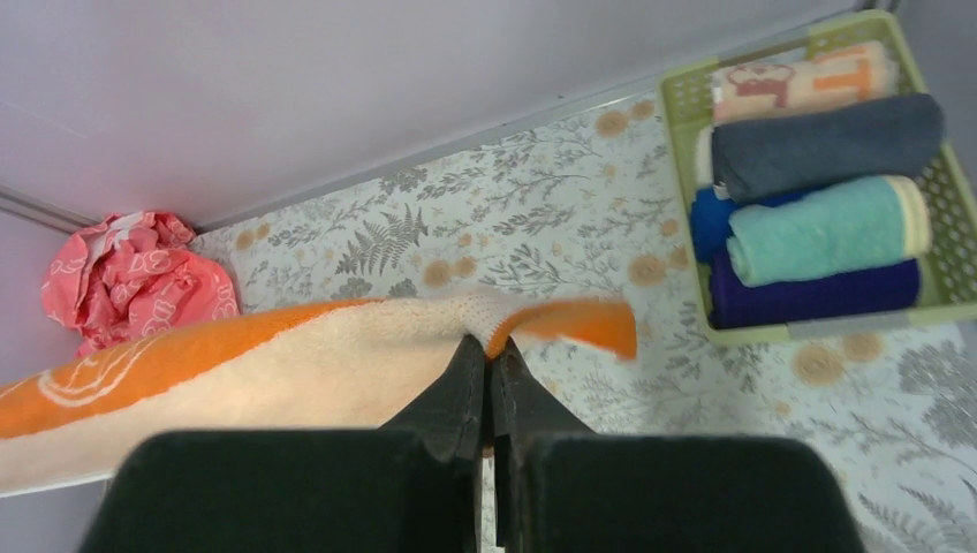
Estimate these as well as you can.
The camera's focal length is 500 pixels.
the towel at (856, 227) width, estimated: 6.8 centimeters
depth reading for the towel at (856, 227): 38.0 centimeters
